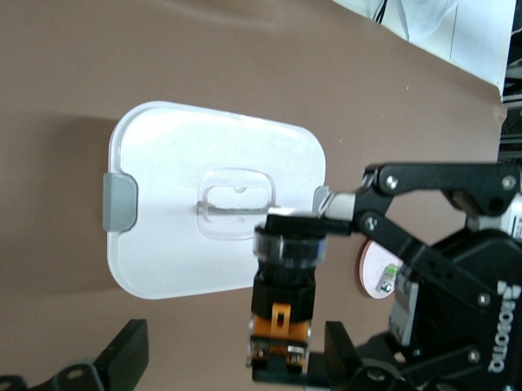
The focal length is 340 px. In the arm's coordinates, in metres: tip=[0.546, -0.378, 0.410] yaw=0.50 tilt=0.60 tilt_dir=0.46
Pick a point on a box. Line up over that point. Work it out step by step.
Box: at (167, 229)
Spot straight below the gripper: (235, 342)
Error right in the image ≈ 0.060 m, ignoring height (the point only appears left of the landing spot because of the viewpoint)
Error up in the image ≈ 0.018 m
Image right, in the arm's axes = (cos(yaw), sin(yaw)) = (cos(0.50), sin(0.50)) = (0.878, 0.479)
Image up, in the arm's axes = (-sin(yaw), cos(yaw)) = (-0.479, 0.878)
Move = error right × image right + error up × image up = 0.060 × (0.878, 0.479) + 0.018 × (-0.479, 0.878) = (0.044, 0.045) m
Target = tip + move = (0.546, -0.378) + (0.044, 0.045) = (0.590, -0.333) m
Distance to move = √(0.044² + 0.045²) = 0.063 m
Lined up to begin with (within 0.02 m)? 0.063 ≥ 0.02, so no
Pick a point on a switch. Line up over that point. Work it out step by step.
Switch: at (281, 320)
Spot straight below the gripper: (235, 342)
Error right in the image ≈ 0.010 m
Error up in the image ≈ 0.016 m
Image right, in the arm's axes = (cos(yaw), sin(yaw)) = (cos(0.50), sin(0.50)) = (0.878, 0.479)
Image up, in the arm's axes = (-sin(yaw), cos(yaw)) = (-0.479, 0.878)
Move = error right × image right + error up × image up = 0.010 × (0.878, 0.479) + 0.016 × (-0.479, 0.878) = (0.001, 0.019) m
Target = tip + move = (0.546, -0.378) + (0.001, 0.019) = (0.547, -0.359) m
Distance to move = √(0.001² + 0.019²) = 0.019 m
Lined up to begin with (within 0.02 m)? 0.019 < 0.02, so yes
